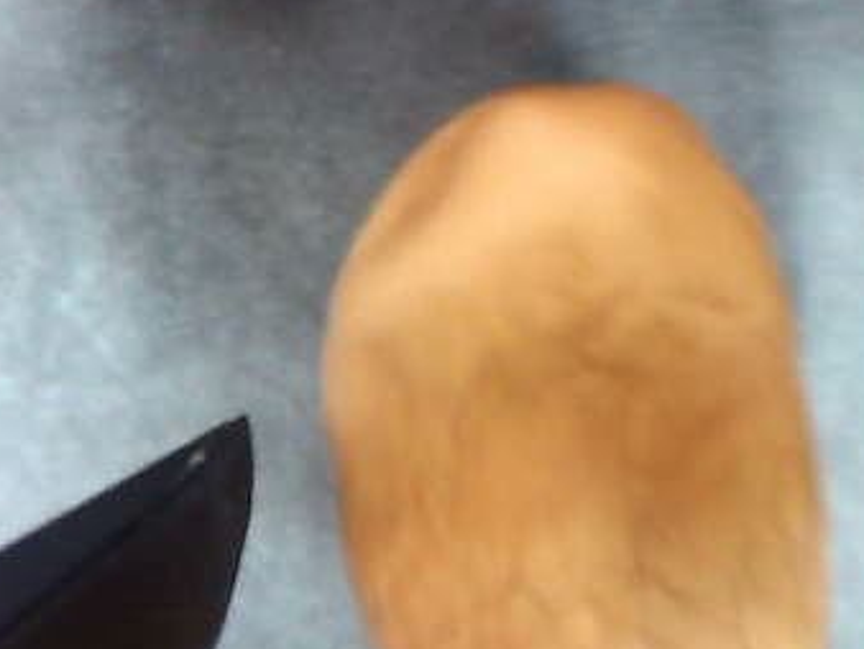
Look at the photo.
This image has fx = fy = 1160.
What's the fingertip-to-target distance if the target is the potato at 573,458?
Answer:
0.5 inches
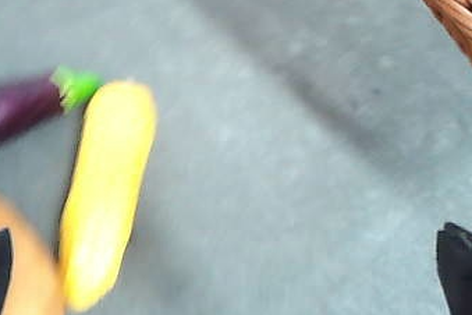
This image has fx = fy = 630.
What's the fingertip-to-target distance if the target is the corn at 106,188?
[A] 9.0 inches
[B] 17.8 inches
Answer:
[A] 9.0 inches
